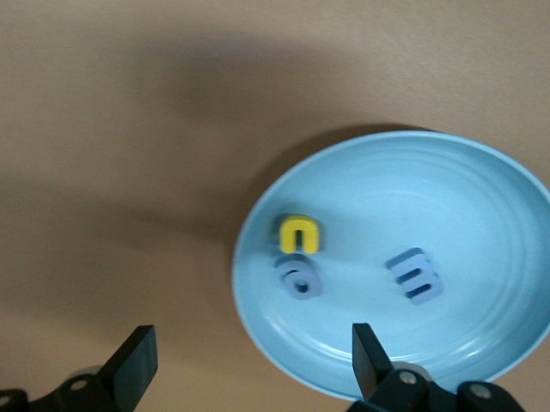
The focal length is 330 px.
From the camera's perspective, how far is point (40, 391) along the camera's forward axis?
1.033 feet

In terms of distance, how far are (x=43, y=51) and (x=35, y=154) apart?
6.6 cm

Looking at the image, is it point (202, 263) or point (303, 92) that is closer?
point (303, 92)

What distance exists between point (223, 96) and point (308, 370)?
0.199 metres

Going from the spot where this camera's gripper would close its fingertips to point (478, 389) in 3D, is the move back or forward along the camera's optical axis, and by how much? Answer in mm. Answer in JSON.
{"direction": "back", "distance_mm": 69}

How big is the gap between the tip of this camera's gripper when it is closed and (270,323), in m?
0.077

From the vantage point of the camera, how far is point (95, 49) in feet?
0.626

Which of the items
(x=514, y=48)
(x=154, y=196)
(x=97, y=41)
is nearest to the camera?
(x=514, y=48)

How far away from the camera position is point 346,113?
19.0 cm

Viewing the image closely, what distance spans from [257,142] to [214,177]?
0.036 m

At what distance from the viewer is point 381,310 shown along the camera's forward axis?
0.233 metres

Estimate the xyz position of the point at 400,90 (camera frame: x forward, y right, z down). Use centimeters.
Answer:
(18.2, 6.8, -6.4)

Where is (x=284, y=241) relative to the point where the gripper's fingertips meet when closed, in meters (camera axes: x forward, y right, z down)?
(0.048, 0.015, -0.038)

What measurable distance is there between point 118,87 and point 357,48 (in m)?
0.141

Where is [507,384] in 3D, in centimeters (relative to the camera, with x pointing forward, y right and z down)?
(25.1, 17.5, 13.5)

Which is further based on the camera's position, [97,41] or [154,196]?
[154,196]

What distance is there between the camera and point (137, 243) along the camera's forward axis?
23.9 cm

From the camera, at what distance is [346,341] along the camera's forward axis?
0.245 metres

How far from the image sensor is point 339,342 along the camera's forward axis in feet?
0.808

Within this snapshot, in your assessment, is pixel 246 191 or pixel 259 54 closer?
pixel 259 54

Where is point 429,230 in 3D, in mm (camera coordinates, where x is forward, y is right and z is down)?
(207, 95, 14)

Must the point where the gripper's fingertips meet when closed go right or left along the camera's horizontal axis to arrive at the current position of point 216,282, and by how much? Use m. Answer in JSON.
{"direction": "left", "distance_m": 0.033}

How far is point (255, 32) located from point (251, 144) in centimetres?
6.2

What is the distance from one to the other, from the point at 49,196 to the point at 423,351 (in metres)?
0.289

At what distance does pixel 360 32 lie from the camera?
0.173 m

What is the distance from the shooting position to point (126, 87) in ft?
0.649

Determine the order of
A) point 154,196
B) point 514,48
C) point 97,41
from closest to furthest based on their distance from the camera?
point 514,48
point 97,41
point 154,196
